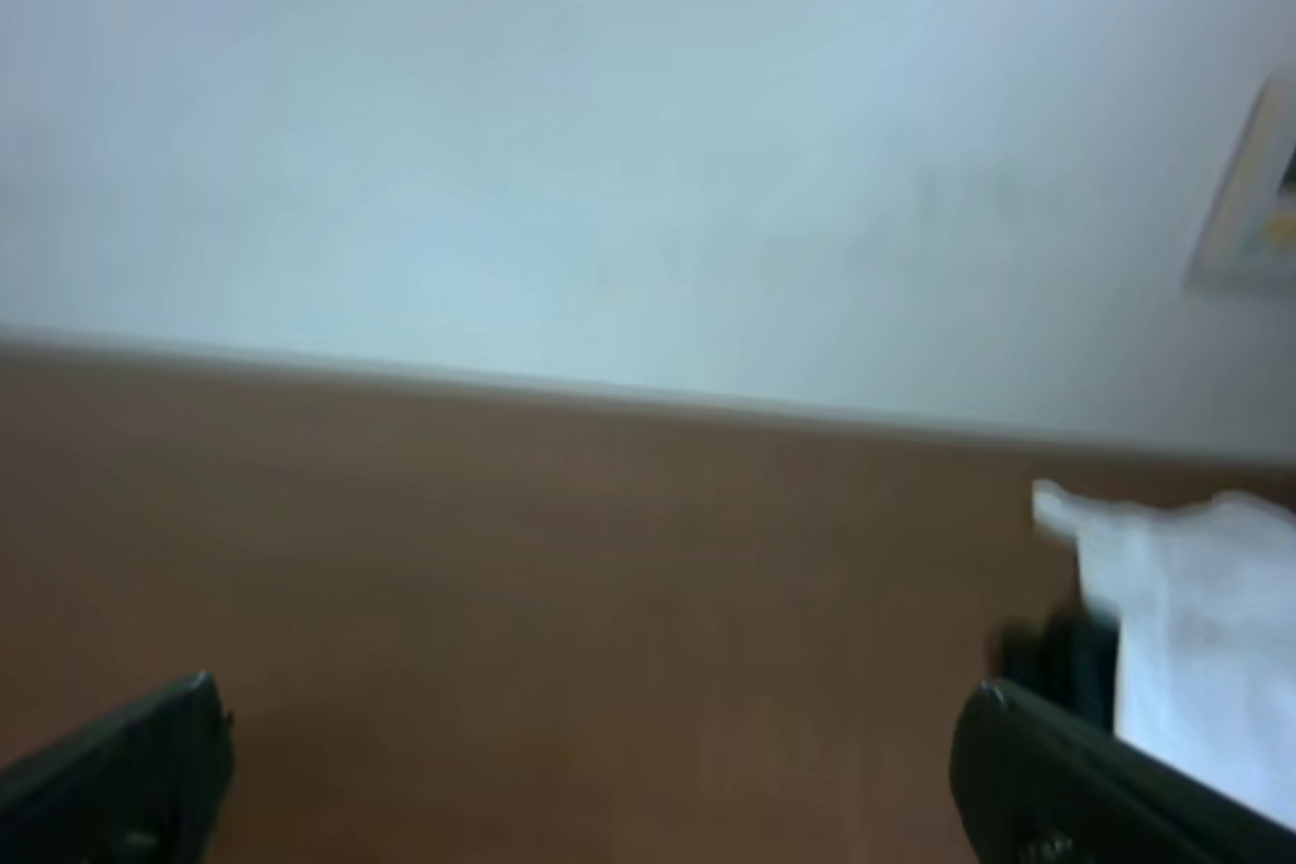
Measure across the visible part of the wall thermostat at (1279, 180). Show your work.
Actual size ~ 13.8 cm
Endpoints: (1279, 82), (1279, 289)
Size in pixels = 289 - 82 = 207 px
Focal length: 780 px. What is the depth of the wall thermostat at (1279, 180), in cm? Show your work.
Depth = focal length * actual size / size in pixels = 780 * 13.8 / 207 = 52.0 cm
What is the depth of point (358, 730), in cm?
32.8
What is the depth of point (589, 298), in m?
0.616
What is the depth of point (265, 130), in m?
0.589
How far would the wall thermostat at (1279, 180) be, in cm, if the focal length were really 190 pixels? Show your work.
Depth = focal length * actual size / size in pixels = 190 * 13.8 / 207 = 12.7 cm
